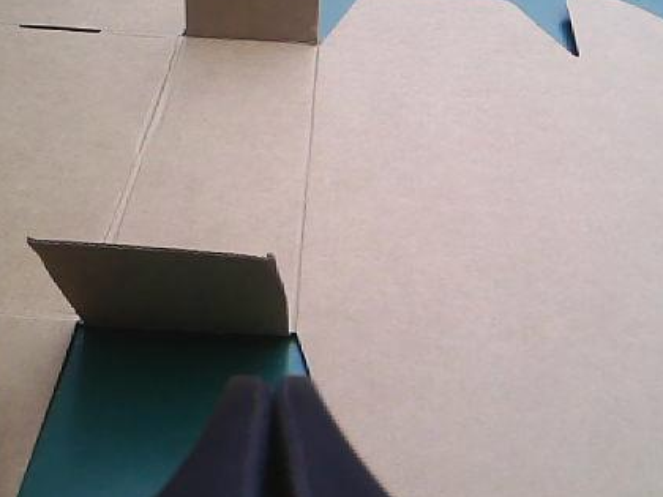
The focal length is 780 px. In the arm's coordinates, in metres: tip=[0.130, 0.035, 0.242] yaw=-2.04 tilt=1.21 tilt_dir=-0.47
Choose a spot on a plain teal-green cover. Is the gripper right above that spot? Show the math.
Plain teal-green cover: at (134, 396)
Where the gripper would land: below the picture
Offset right in the picture ≈ -0.051 m
Offset up in the picture ≈ 0.125 m
Picture right, in the arm's axes = (cos(yaw), sin(yaw)) = (cos(-2.04), sin(-2.04)) = (-0.452, -0.892)
Picture up, in the arm's axes = (-sin(yaw), cos(yaw)) = (0.892, -0.452)
Move = offset right × picture right + offset up × picture up = -0.051 × (-0.452, -0.892) + 0.125 × (0.892, -0.452) = (0.135, -0.011) m
Target = tip + move = (0.130, 0.035) + (0.135, -0.011) = (0.265, 0.024) m
Distance to move = √(0.135² + (-0.011)²) = 0.135 m
Lined up (within 0.02 m)? 0.135 ≥ 0.02, so no
